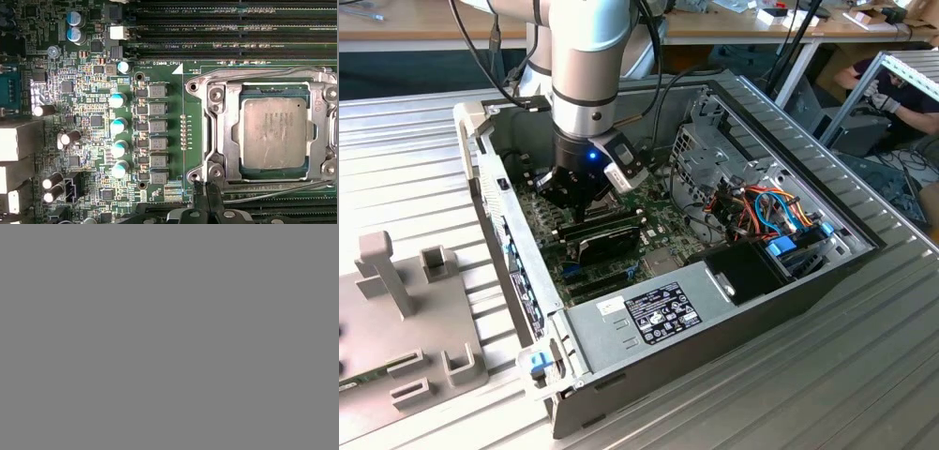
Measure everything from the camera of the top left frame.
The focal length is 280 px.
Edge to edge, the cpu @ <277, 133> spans 4.0 cm.
